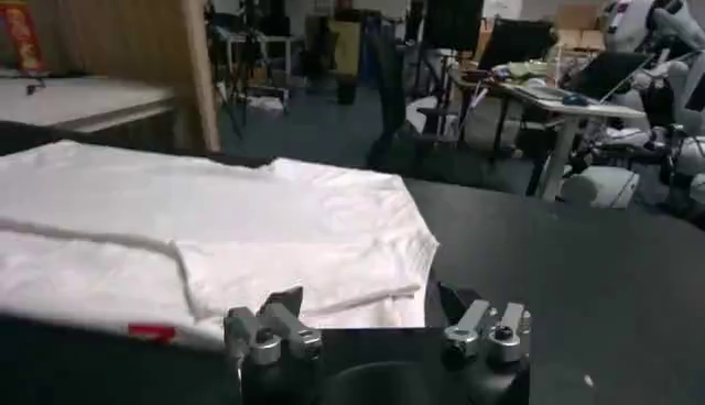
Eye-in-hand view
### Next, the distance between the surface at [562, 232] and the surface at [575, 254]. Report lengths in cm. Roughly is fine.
The distance is about 5 cm.

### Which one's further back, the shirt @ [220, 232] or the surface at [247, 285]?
That's the shirt @ [220, 232].

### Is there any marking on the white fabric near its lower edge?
Yes, there is a small red mark on the white fabric near its lower edge.

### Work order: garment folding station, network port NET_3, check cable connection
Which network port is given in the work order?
NET_3

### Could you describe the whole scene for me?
A white garment lies on a dark table, with a black and silver gripper at the bottom of the view. Behind it is a cluttered workspace with a desk, an office chair and dark screens. White robotic equipment stands on the right, and a wooden panel is on the left.

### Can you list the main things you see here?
White garment, black table, gripper, desk, office chair, monitors, robots

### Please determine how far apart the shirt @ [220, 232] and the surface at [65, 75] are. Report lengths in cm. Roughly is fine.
That's roughly 130 cm.

